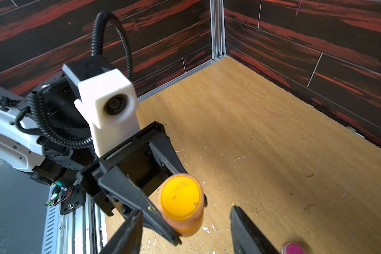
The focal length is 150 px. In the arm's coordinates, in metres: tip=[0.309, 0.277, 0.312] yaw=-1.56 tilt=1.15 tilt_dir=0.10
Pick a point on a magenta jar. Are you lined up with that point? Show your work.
Magenta jar: at (294, 253)
Going straight down, the gripper lands at: (185, 218)
Gap right in the image ≈ 0.153 m
Gap up in the image ≈ -0.010 m
Image right, in the arm's axes = (cos(yaw), sin(yaw)) = (cos(-1.56), sin(-1.56)) = (0.011, -1.000)
Image up, in the arm's axes = (-sin(yaw), cos(yaw)) = (1.000, 0.011)
Move = gap right * image right + gap up * image up = 0.153 * (0.011, -1.000) + (-0.010) * (1.000, 0.011) = (-0.008, -0.153) m
New position = tip + move = (0.309, 0.277) + (-0.008, -0.153) = (0.301, 0.124) m
Distance to move = sqrt((-0.008)^2 + (-0.153)^2) = 0.153 m
Lined up (within 0.02 m)? 0.153 >= 0.02, so no
